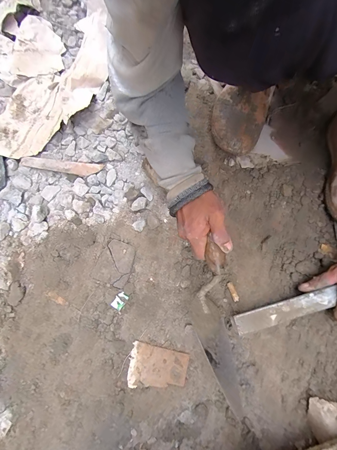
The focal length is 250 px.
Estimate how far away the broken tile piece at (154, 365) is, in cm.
42.1
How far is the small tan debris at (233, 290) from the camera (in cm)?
43.8
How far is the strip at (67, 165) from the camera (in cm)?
51.4
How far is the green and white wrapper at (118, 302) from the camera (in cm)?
45.0
